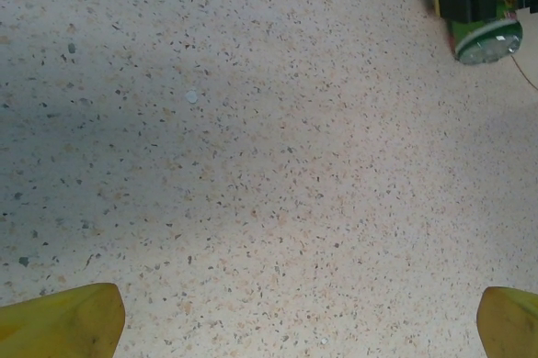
> Say how far the tool tip is from the bottle. (Unit: metres) Just the number.
0.368
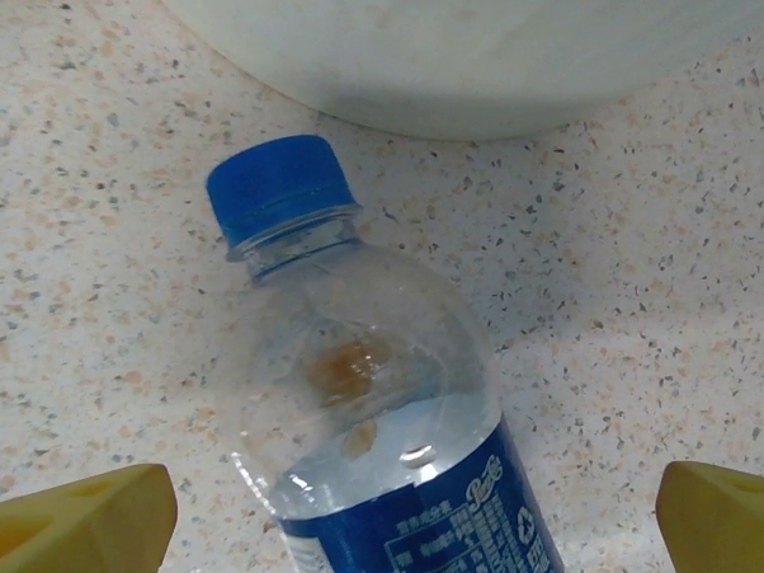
> Say how far the tool tip is from the blue-capped bottle @ 380,428. (Unit: metres) Just the number.
0.014
